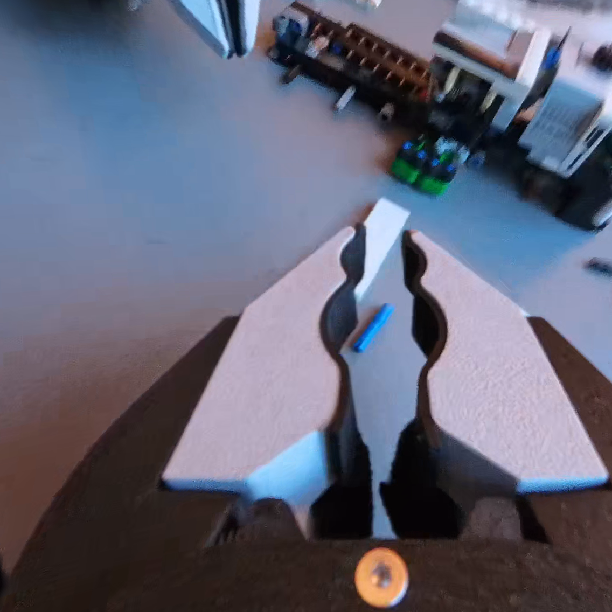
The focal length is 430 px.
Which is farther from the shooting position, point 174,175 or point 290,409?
point 174,175

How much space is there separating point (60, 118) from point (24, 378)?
0.395ft

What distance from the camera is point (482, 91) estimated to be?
184mm

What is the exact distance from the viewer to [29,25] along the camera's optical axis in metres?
0.24

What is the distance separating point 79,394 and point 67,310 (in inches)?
1.27

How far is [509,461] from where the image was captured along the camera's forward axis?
63 millimetres

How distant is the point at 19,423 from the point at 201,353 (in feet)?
0.34

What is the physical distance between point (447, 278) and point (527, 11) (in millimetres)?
311

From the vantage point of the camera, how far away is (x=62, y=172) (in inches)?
8.05

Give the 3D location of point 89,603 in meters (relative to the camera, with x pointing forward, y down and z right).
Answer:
(0.059, 0.034, -0.024)

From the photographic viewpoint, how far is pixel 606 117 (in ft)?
0.53

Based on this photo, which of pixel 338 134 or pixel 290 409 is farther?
pixel 338 134

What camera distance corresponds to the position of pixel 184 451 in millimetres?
74

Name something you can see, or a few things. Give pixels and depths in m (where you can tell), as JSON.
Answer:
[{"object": "beam", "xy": [382, 242], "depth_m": 0.199}, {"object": "truck", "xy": [532, 108]}]

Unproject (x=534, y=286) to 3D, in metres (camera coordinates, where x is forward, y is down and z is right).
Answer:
(0.196, -0.010, 0.113)

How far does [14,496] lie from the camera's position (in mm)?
155

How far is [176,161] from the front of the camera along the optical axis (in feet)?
0.70
